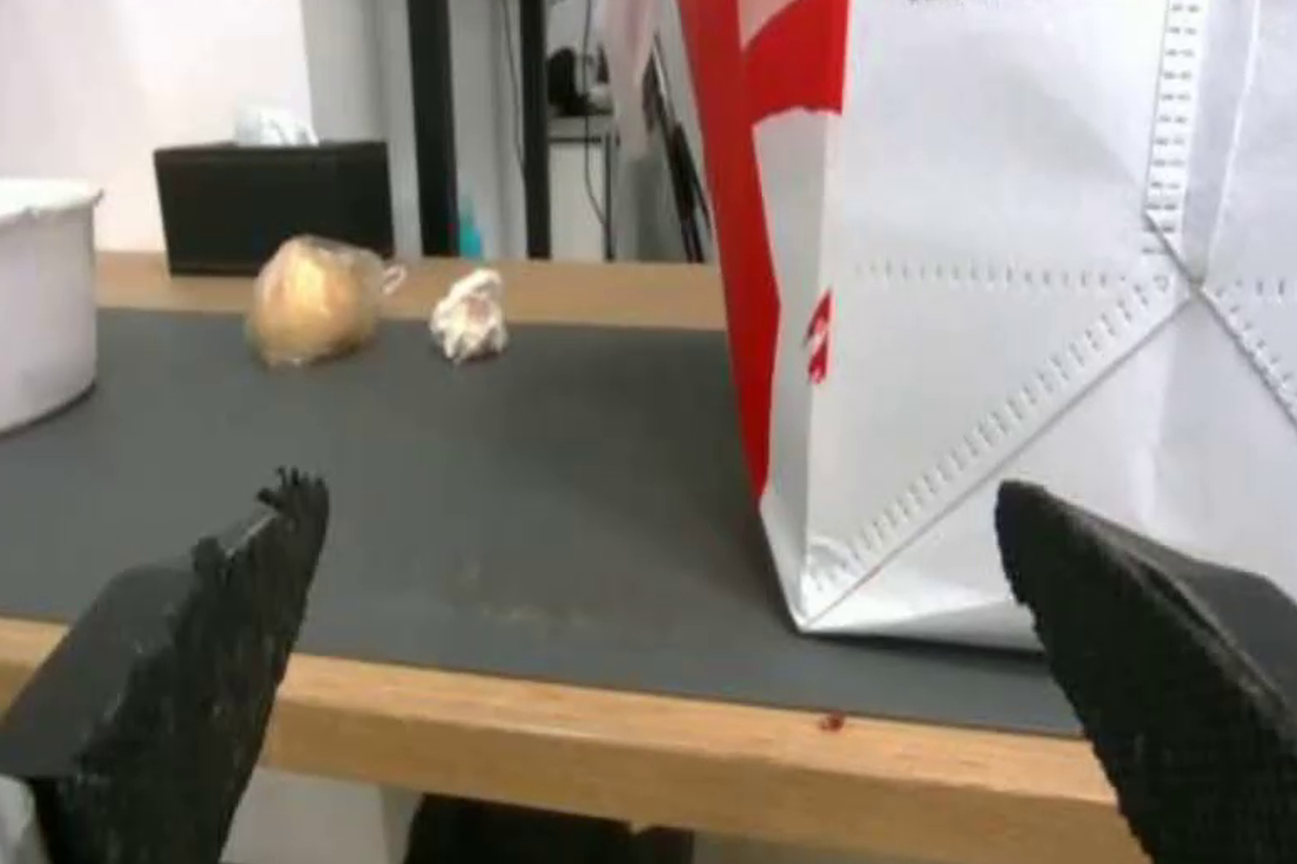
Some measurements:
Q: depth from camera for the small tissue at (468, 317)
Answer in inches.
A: Roughly 22.6 inches.
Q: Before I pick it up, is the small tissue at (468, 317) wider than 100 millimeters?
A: no
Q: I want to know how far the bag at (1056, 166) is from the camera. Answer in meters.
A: Approximately 0.234 meters.
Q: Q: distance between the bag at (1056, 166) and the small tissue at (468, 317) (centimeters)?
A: Estimated: 40.8 centimeters.
